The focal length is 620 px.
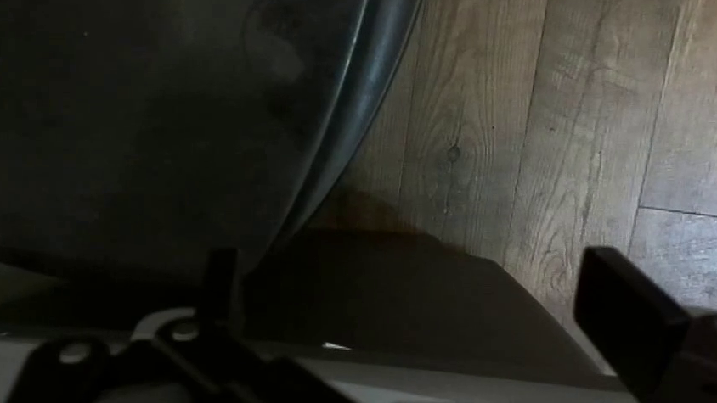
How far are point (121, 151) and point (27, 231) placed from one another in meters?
0.075

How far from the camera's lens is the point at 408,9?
295mm

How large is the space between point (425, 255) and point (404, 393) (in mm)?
461

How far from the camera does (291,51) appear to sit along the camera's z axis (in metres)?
0.286

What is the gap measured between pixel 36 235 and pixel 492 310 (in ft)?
1.154

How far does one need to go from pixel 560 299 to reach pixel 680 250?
177 millimetres

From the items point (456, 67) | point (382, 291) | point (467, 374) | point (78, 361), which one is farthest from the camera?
point (456, 67)

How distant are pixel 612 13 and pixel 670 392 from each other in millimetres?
899

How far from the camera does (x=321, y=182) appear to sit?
1.027 ft

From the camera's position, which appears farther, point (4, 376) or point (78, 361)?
point (4, 376)

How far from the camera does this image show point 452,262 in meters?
0.740

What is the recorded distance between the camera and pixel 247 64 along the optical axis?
0.942 feet

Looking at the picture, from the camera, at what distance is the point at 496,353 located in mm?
409

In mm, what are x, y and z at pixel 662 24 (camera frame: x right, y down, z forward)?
(405, -239, 892)

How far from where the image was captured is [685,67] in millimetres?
900

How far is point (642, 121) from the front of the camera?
0.920 m

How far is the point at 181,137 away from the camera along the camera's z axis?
298 millimetres

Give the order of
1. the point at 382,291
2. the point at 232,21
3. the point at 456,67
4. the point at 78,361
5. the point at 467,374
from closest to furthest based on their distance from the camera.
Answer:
the point at 78,361 < the point at 232,21 < the point at 467,374 < the point at 382,291 < the point at 456,67

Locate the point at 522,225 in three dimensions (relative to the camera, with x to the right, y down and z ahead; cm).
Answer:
(24.3, 3.7, 96.8)

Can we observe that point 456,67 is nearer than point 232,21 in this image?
No

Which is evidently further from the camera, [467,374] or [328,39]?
[467,374]

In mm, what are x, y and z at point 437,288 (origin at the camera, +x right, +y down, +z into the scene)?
(73, 82, 594)

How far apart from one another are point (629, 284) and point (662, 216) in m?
0.882
